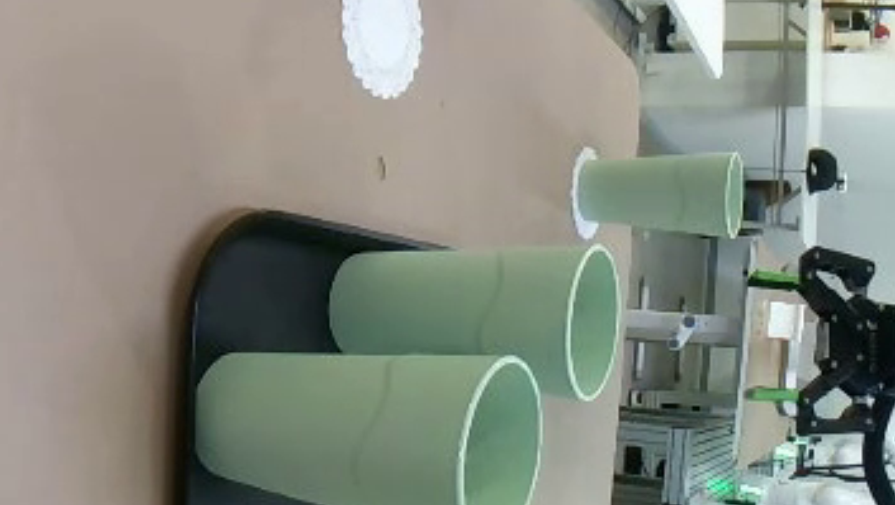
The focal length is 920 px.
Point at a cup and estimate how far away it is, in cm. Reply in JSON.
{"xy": [419, 445], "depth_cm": 37.2}
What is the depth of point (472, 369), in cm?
38.5
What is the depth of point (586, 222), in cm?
95.1
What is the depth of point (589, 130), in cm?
94.0
